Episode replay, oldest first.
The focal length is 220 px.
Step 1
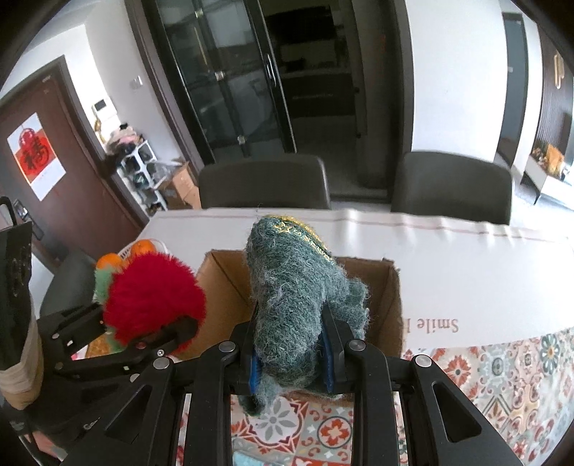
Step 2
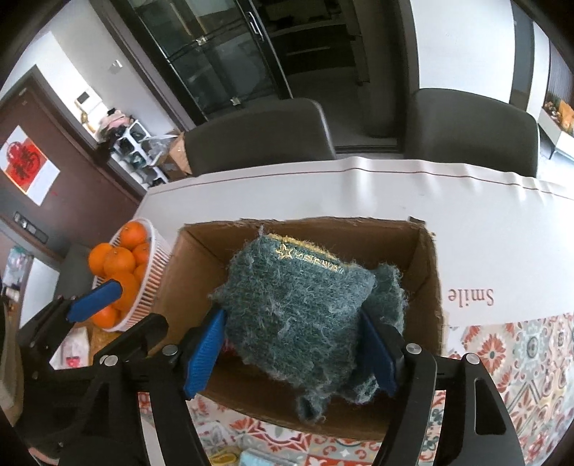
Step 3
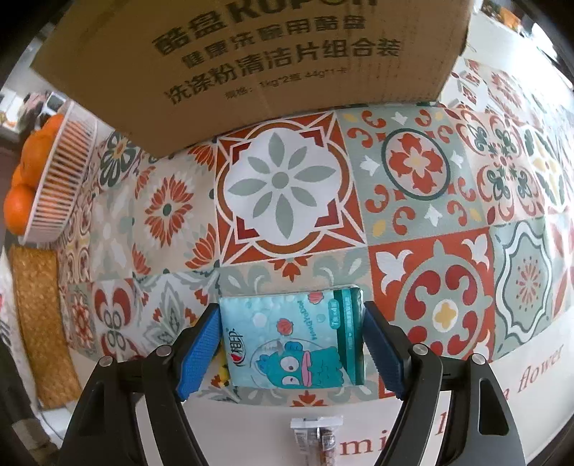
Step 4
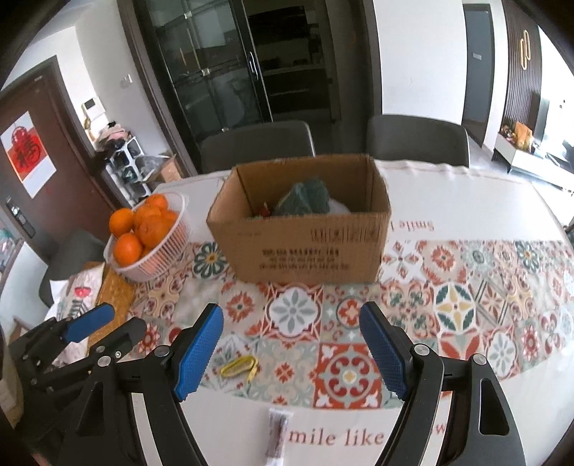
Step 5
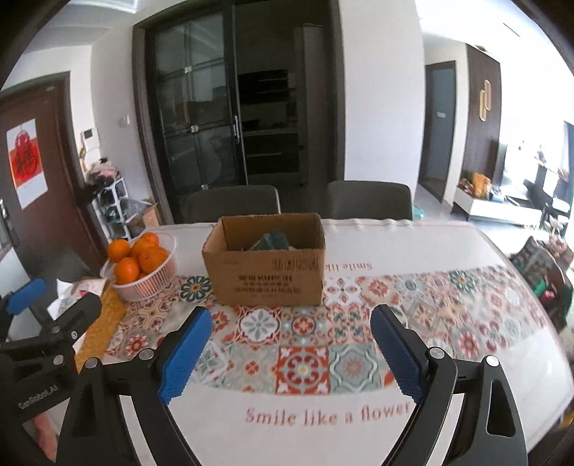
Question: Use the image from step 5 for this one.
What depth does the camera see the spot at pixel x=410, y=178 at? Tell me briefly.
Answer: That's 147.3 cm.

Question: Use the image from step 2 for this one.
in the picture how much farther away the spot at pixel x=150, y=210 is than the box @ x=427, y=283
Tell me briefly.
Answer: Looks like 41.8 cm.

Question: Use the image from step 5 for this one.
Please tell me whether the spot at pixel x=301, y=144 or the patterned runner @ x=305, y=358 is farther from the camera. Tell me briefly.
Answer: Farther: the spot at pixel x=301, y=144

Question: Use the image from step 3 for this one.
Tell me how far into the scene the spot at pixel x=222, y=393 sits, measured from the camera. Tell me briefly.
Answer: Approximately 13.1 cm.

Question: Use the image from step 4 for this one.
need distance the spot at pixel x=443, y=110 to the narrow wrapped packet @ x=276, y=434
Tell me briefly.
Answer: roughly 170.2 cm

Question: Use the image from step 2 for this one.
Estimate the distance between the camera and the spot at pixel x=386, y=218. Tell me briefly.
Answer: Around 31.7 cm.

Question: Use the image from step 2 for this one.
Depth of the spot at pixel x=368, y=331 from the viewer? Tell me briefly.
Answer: Estimated at 9.4 cm.

